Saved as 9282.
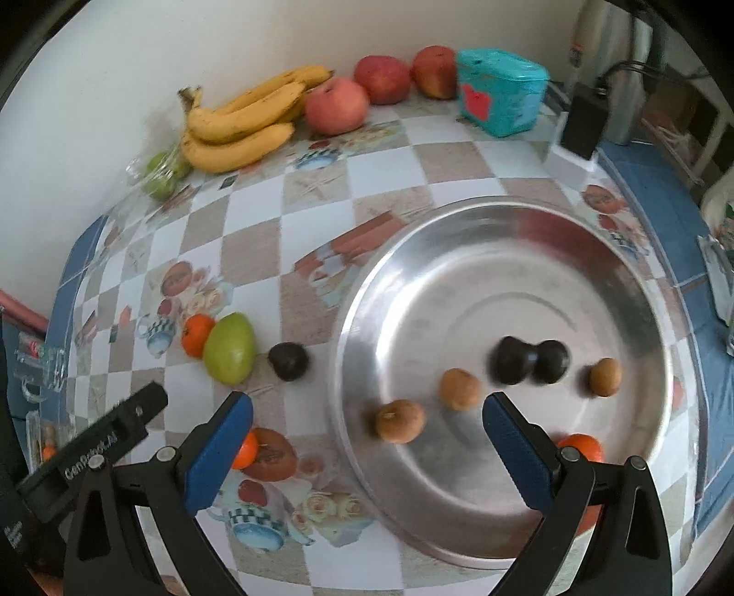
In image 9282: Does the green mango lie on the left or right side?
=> left
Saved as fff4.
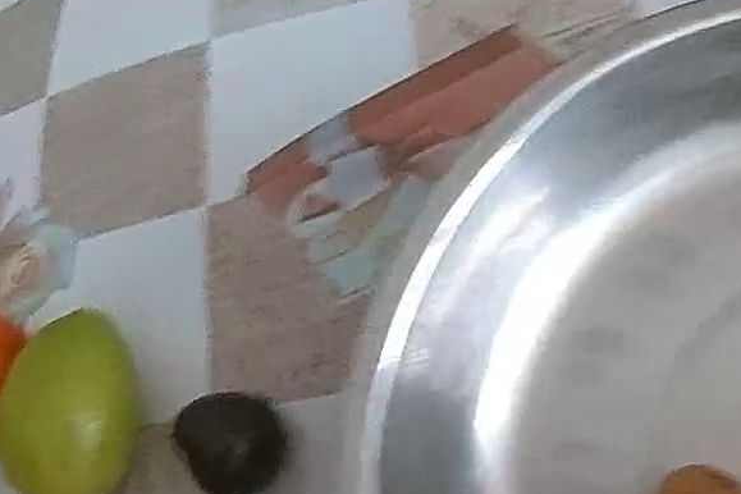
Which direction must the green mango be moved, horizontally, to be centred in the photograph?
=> right
